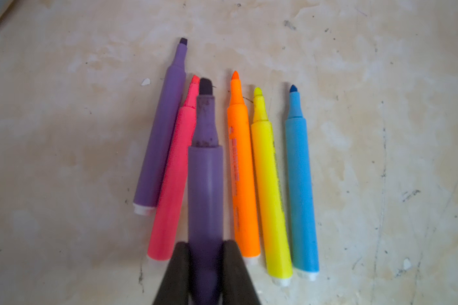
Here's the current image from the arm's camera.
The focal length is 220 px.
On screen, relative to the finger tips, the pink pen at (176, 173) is higher.
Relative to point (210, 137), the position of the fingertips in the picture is lower.
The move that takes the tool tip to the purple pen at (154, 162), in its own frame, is 3.3 cm to the left, 0.5 cm up and 5.7 cm forward.
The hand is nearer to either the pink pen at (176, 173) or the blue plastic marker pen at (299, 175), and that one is the pink pen.
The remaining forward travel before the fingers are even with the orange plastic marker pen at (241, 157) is 6.2 cm.
